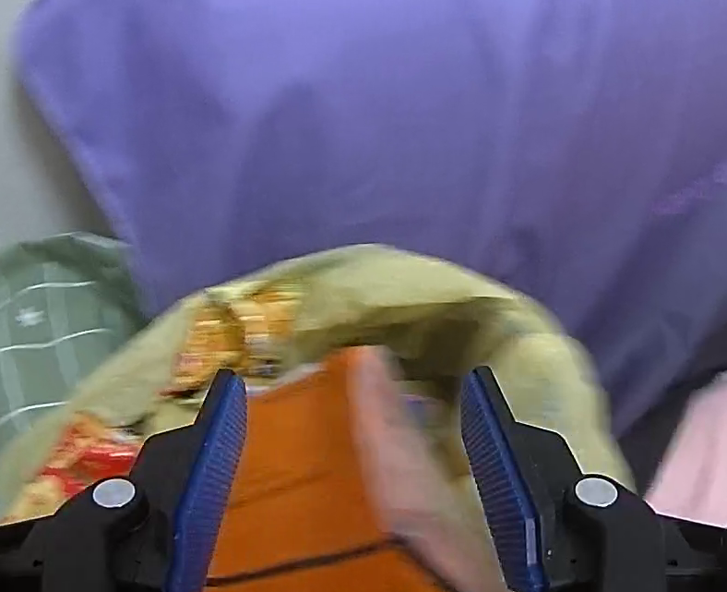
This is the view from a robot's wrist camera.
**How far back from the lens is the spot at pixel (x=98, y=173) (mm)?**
334 millimetres

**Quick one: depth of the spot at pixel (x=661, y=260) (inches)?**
19.3 inches

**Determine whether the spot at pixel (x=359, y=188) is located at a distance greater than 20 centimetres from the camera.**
yep

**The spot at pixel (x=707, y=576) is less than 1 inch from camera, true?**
nope

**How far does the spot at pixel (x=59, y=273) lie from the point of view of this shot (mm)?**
392 millimetres

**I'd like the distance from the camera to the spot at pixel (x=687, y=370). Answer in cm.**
52.7 centimetres

